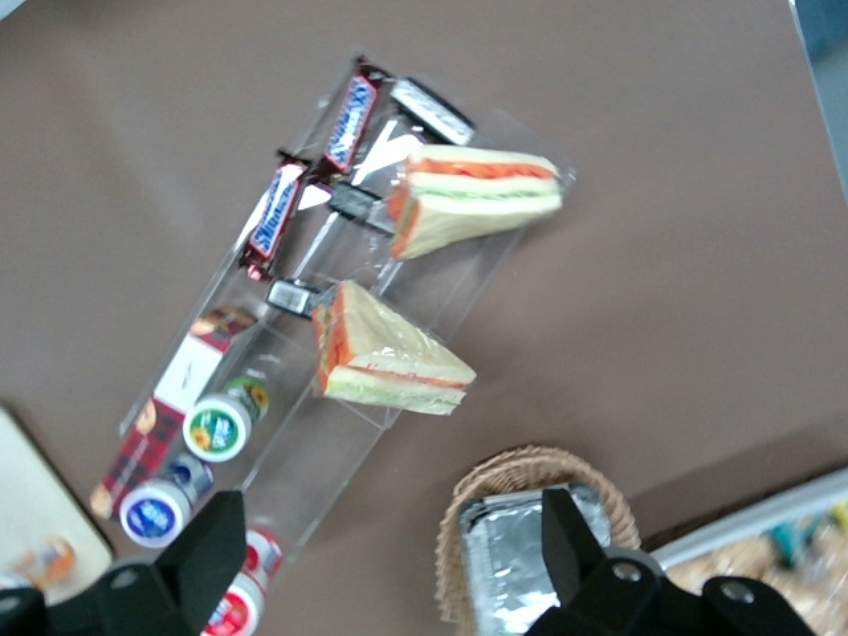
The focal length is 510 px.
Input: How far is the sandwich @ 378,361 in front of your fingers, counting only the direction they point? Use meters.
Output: About 0.206 meters
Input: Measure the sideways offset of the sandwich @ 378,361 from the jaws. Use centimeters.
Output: Left by 2.7 centimeters
